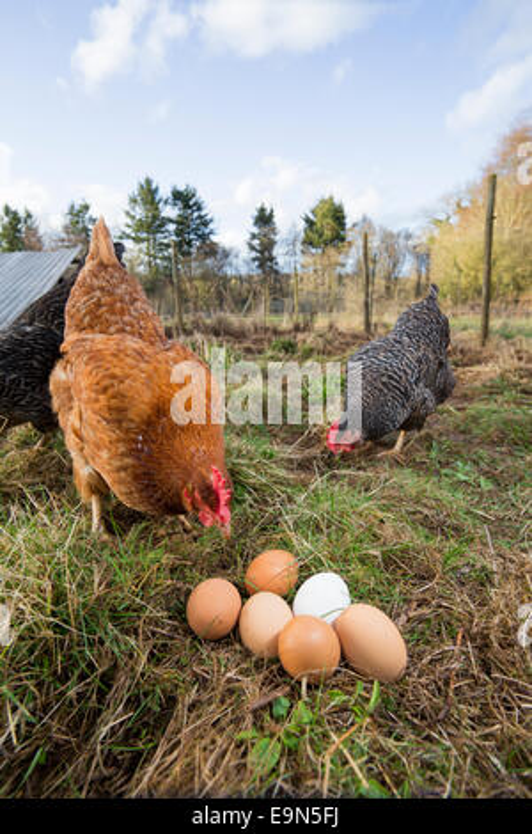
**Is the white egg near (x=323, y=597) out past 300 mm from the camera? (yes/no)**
Yes

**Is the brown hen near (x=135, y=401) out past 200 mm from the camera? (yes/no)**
Yes

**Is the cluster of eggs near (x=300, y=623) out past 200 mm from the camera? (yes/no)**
Yes

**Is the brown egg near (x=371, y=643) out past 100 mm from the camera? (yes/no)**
Yes

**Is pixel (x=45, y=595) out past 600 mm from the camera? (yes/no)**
No

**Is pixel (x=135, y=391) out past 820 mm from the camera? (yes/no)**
No

